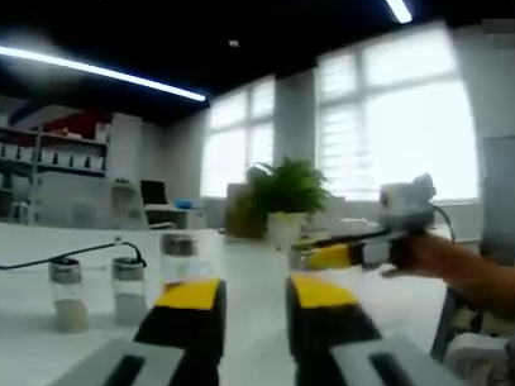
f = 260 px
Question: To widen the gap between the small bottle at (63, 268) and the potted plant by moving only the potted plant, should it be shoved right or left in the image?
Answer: right

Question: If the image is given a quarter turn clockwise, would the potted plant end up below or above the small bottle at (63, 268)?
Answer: below

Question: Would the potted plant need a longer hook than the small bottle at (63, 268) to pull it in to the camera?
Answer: yes

